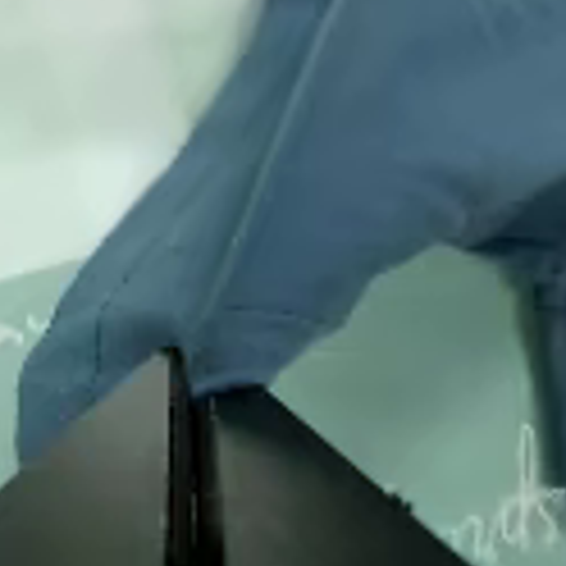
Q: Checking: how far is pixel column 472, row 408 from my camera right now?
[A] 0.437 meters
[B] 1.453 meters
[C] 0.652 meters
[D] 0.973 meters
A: [A]
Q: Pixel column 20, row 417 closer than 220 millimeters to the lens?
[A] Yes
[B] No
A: [B]
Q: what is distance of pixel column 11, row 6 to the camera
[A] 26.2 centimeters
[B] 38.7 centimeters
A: [B]
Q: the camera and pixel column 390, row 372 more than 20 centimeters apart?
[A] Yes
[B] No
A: [A]
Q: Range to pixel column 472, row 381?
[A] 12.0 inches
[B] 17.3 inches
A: [B]
